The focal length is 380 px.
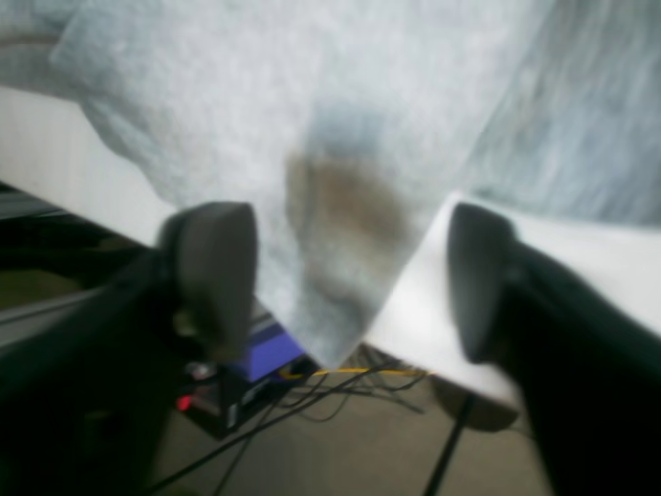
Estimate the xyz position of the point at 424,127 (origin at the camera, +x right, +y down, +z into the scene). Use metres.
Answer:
(0.031, -0.040, 0.123)

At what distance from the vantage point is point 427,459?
38.54 inches

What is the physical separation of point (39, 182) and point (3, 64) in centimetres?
7.6

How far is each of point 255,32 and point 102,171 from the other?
0.461ft

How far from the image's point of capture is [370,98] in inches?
5.05

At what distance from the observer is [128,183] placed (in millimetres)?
216

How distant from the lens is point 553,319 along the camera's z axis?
6.6cm

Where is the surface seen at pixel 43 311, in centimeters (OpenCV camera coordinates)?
(-18.7, 4.1, 25.5)

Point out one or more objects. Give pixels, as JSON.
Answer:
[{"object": "T-shirt", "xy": [321, 102]}]

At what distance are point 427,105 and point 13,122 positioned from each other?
30.7cm

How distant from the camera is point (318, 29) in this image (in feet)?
0.435

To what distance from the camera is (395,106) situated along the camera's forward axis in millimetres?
125

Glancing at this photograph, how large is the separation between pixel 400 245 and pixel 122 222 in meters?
0.178

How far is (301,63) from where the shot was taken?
13.7 cm

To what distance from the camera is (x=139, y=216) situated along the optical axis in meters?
0.217
